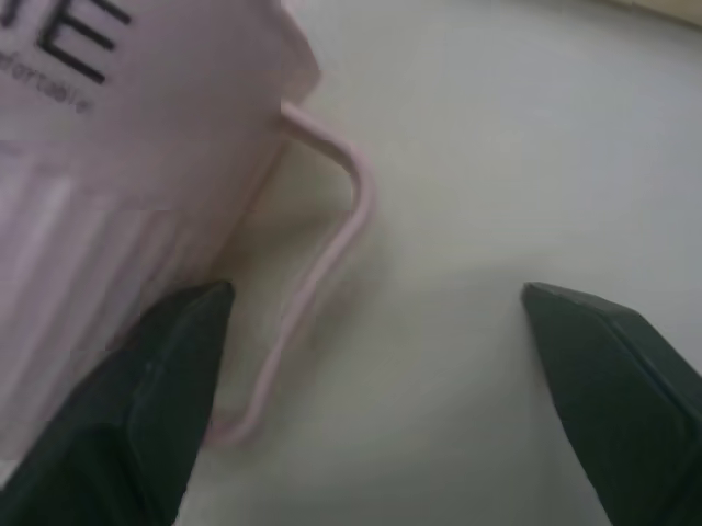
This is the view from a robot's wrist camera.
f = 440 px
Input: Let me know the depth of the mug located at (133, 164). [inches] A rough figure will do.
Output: The depth is 3 inches.
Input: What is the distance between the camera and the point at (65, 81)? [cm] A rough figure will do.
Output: Depth: 7 centimetres.
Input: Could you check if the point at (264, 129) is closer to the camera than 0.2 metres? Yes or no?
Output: Yes
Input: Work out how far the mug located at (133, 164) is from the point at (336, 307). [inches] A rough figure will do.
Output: It comes to 2 inches.
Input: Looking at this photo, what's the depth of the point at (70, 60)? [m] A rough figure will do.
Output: Roughly 0.06 metres from the viewpoint.
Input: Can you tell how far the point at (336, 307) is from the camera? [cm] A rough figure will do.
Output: Depth: 11 centimetres.
